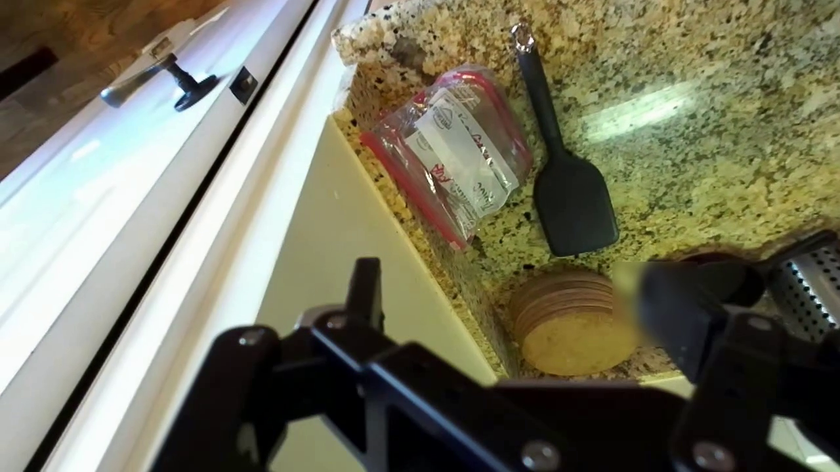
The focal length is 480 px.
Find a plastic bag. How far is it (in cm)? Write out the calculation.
Position in the image: (459, 150)
Edges: (406, 195), (514, 114)
Span in pixels = √((514 - 406)² + (195 - 114)²) = 135 px
True span ≈ 15.4 cm
Depth = focal length × true span / span in pixels = 480 × 15.4 / 135 = 54.8 cm
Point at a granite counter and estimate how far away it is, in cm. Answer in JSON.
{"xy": [722, 145], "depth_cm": 59.5}
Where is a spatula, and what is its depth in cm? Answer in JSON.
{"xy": [574, 203], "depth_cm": 64.8}
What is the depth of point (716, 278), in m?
0.733
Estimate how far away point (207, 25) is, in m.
1.189
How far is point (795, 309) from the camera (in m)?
0.677
